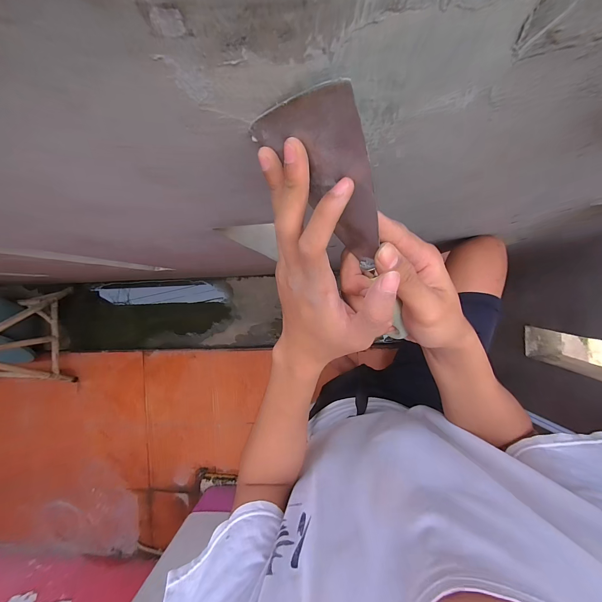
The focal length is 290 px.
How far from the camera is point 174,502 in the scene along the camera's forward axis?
1.76 m

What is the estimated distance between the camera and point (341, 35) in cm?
10.9

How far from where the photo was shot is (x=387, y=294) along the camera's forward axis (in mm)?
188

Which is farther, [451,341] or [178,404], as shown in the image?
[178,404]

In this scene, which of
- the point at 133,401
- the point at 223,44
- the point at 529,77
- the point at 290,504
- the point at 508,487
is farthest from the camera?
the point at 133,401

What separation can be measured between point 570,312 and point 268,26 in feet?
3.52

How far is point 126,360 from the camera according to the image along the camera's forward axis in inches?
66.00

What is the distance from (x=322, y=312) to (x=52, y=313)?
1981 millimetres

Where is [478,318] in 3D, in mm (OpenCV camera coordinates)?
(356, 35, 572)

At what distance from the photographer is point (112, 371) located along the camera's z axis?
1.67m

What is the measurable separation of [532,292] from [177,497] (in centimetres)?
210.2

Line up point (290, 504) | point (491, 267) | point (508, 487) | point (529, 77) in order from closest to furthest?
point (529, 77), point (508, 487), point (290, 504), point (491, 267)

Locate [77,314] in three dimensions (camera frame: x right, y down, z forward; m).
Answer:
(-1.350, 0.081, 1.723)

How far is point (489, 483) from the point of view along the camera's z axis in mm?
265

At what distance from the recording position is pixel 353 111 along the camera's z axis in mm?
129

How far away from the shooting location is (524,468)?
270 mm

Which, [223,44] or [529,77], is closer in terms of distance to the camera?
[223,44]

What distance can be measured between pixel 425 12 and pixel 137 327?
1.99 meters

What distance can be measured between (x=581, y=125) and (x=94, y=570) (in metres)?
2.67

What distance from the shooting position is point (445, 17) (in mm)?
104

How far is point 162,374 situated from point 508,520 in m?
1.82

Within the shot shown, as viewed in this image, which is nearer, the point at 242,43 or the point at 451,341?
the point at 242,43

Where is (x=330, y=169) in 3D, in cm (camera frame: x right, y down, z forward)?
(1.7, -7.5, 16.3)
